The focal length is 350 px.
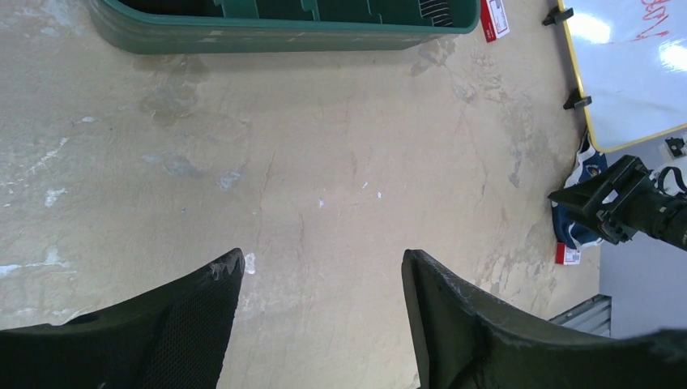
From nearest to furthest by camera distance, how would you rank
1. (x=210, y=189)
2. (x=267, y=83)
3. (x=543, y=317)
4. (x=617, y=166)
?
(x=210, y=189) → (x=267, y=83) → (x=617, y=166) → (x=543, y=317)

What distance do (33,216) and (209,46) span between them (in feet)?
0.495

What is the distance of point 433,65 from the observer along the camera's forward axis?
406mm

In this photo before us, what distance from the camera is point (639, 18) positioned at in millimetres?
532

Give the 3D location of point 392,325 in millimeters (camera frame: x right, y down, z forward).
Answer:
(48, 140, 381)

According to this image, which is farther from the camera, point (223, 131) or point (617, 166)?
point (617, 166)

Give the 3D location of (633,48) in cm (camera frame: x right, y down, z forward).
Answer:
(45.5, -23.9, 55.1)

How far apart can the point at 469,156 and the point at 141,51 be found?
373 millimetres

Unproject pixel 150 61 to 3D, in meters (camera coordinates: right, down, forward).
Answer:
(-0.137, -0.093, 0.237)

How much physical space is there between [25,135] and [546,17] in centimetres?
67.0

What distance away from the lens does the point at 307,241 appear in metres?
0.315

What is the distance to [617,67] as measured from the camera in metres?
0.569

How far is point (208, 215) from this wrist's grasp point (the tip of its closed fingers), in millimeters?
152

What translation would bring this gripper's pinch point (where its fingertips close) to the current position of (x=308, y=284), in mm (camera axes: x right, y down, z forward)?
(-29, 53, 168)

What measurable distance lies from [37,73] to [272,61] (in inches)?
6.03

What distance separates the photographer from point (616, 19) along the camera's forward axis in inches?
21.23

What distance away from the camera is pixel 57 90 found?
0.209 m

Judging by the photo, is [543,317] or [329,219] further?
[543,317]

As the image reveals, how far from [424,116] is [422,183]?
0.254ft

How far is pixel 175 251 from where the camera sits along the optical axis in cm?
25.1

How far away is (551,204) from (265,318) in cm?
52.4

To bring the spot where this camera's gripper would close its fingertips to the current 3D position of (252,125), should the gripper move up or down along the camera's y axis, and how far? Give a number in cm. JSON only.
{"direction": "up", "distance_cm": 8.4}

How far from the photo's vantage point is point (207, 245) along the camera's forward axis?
264mm

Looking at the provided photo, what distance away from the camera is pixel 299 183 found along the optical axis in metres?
0.308

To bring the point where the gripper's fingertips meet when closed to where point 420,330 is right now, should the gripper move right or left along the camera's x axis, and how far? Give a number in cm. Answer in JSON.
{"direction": "right", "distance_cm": 3.4}

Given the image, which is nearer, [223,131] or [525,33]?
[223,131]

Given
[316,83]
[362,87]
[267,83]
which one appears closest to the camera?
[267,83]
